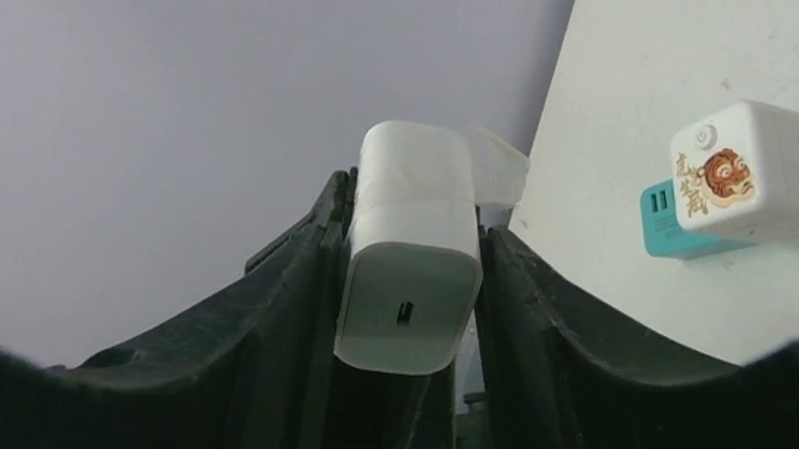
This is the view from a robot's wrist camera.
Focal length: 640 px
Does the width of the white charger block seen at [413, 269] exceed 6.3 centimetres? Nope
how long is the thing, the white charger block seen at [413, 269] The actual length of the white charger block seen at [413, 269] is close to 5.8 centimetres.
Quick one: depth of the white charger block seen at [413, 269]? Seen from the camera, the white charger block seen at [413, 269] lies at a depth of 12.8 centimetres.
